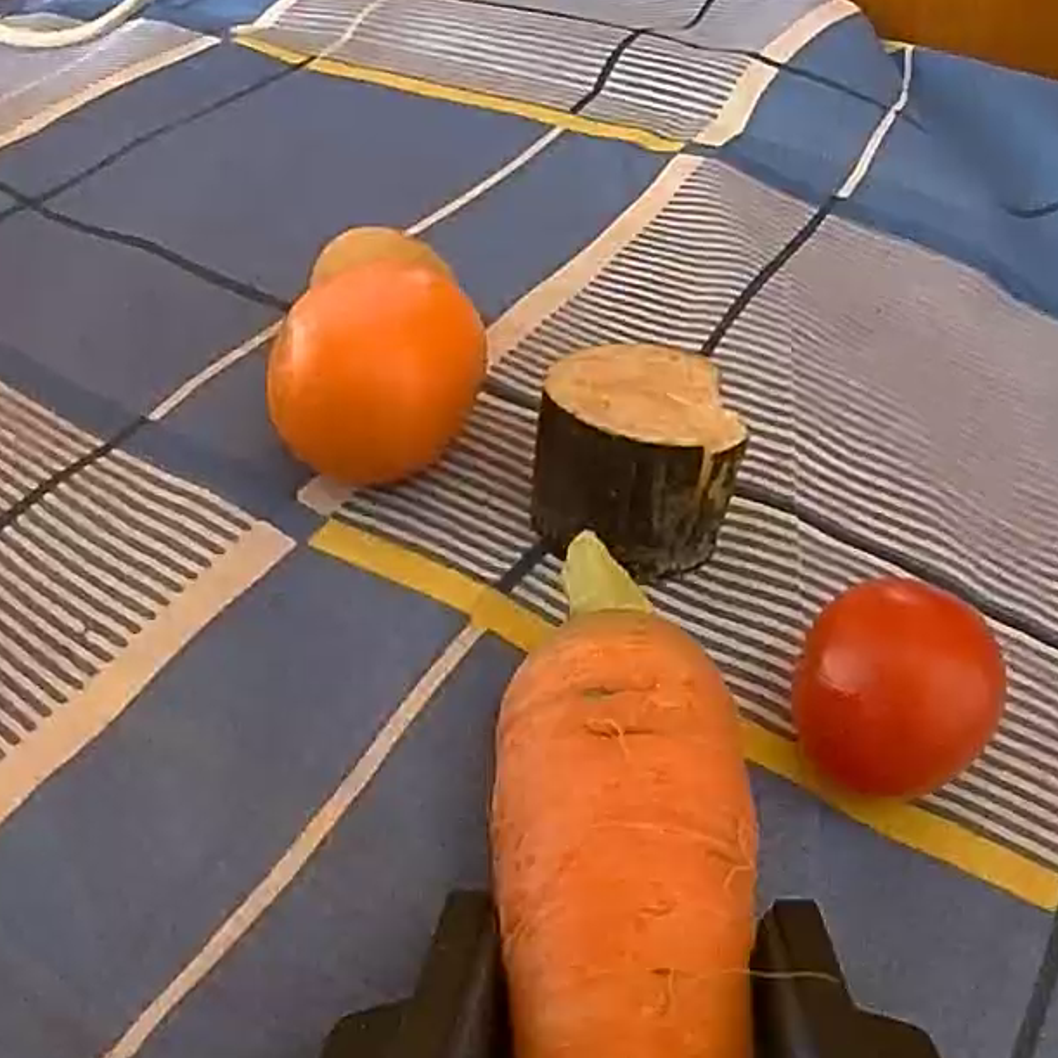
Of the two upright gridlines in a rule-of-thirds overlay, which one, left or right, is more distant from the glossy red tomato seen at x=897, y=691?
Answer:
left
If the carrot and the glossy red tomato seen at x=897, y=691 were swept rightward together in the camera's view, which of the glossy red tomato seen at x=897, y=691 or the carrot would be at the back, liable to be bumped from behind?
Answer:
the carrot
